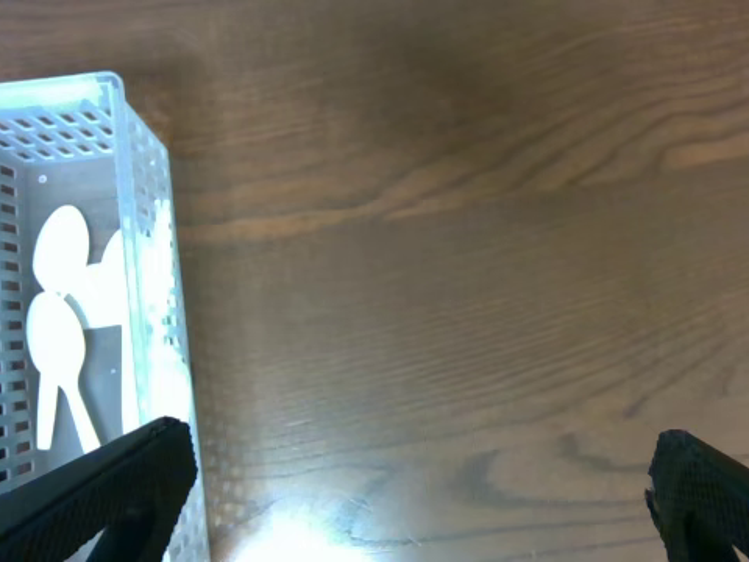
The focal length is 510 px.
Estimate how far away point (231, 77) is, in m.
0.39
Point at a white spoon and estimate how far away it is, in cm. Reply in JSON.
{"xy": [60, 256], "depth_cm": 35.6}
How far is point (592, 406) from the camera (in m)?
0.37
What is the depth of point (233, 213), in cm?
37.4
